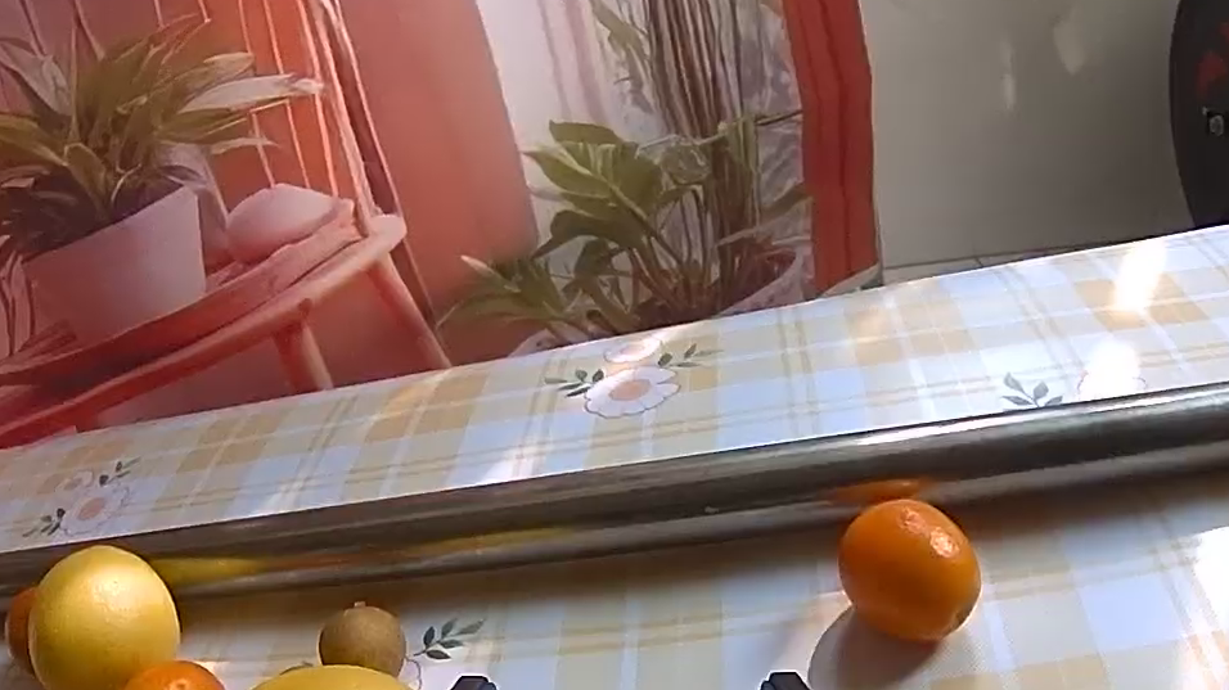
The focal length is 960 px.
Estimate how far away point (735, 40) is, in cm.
80.7
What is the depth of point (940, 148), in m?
1.267
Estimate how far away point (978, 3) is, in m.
1.147
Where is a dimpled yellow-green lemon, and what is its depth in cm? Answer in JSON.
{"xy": [104, 618], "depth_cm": 27.6}
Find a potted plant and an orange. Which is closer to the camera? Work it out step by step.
Potted plant: pixel (90, 177), depth ≈ 58.9 cm
Orange: pixel (912, 567), depth ≈ 24.3 cm
Compare the depths: 24.3 < 58.9
Closer to the camera: orange
